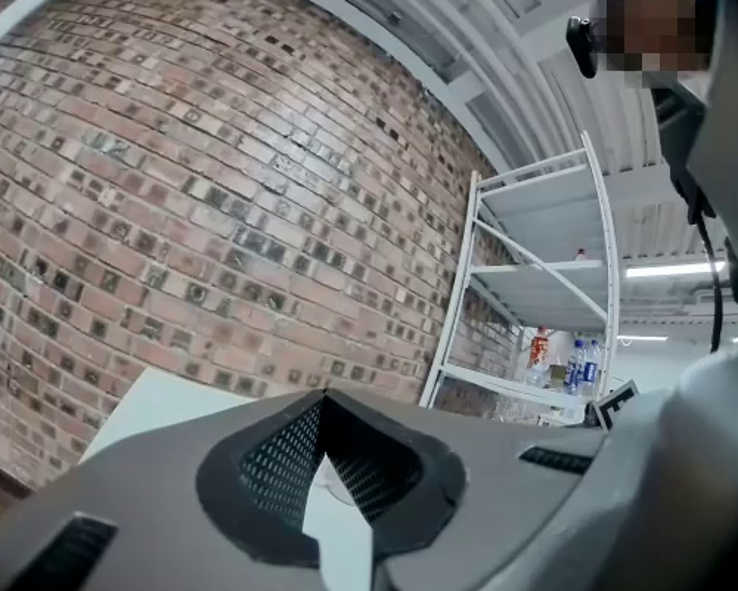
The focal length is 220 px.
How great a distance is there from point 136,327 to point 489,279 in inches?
50.48

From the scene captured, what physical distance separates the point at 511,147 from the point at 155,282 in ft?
7.213

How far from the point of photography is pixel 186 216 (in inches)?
16.47

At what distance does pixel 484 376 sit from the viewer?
783mm

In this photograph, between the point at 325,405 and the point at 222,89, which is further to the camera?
the point at 222,89

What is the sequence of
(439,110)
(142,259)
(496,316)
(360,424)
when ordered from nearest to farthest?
(360,424) → (142,259) → (439,110) → (496,316)

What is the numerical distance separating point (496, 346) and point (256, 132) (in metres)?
1.670

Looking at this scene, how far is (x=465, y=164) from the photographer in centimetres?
113.6

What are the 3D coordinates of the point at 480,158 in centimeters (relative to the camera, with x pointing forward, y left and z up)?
(125.3, -75.6, 85.8)

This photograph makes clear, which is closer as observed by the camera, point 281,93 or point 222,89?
point 222,89

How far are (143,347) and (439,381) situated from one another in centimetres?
100.9

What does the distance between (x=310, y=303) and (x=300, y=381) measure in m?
0.238

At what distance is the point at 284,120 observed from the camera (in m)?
0.545

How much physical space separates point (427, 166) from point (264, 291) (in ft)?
2.933

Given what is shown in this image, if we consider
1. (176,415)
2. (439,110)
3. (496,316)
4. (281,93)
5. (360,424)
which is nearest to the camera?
(360,424)

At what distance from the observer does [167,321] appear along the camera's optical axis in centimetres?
41.0

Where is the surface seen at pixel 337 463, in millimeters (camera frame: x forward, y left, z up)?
(93, 12, -79)

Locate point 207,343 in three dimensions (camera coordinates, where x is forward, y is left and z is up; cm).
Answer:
(47.1, 40.1, -13.2)

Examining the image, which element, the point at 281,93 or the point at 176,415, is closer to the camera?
the point at 176,415

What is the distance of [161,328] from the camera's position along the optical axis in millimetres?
402

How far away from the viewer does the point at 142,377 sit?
327mm

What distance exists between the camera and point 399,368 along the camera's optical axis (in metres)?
0.861

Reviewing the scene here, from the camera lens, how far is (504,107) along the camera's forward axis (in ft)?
3.637
